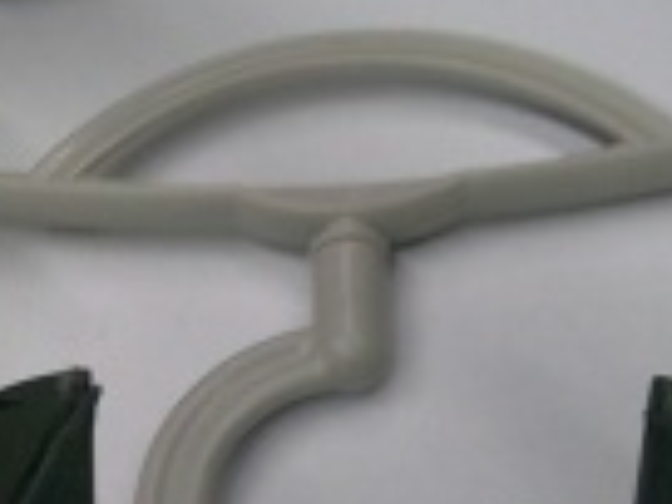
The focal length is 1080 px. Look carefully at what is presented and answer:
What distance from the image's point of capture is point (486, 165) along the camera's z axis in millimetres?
207

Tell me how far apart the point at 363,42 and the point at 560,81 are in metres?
0.042

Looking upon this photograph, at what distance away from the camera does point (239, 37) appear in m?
0.240

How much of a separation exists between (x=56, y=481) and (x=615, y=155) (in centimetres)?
14.5

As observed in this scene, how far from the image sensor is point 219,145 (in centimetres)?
21.8

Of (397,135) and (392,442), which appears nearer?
(392,442)

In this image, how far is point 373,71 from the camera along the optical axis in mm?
227

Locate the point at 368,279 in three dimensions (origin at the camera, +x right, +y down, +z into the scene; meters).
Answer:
(0.005, 0.005, 0.191)

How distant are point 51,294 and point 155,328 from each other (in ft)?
0.075

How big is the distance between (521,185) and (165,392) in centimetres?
7.4

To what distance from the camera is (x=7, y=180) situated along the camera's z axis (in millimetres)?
211

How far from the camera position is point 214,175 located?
21.3cm

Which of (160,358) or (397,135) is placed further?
(397,135)

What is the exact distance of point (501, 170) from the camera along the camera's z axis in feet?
0.659

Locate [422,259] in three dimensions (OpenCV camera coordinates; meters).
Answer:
(0.015, 0.002, 0.195)

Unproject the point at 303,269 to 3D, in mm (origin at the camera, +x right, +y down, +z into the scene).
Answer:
(-6, 3, 197)

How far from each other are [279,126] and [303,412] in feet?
0.224

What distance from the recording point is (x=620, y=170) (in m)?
0.201

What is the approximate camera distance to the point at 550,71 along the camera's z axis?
22.0cm

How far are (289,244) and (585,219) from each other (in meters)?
0.053
